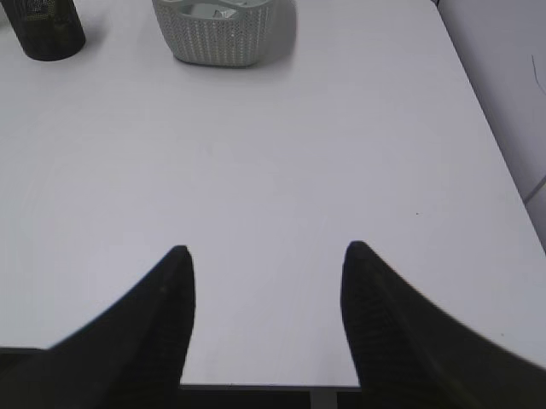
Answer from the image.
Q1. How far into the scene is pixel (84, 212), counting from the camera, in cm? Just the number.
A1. 38.5

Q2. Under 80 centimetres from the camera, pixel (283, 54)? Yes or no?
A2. yes

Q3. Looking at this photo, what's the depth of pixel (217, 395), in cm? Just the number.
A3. 30.0

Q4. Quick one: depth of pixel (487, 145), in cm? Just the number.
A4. 46.0

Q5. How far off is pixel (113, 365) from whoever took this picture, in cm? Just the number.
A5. 6.6

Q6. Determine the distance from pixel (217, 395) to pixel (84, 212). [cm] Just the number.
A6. 20.2

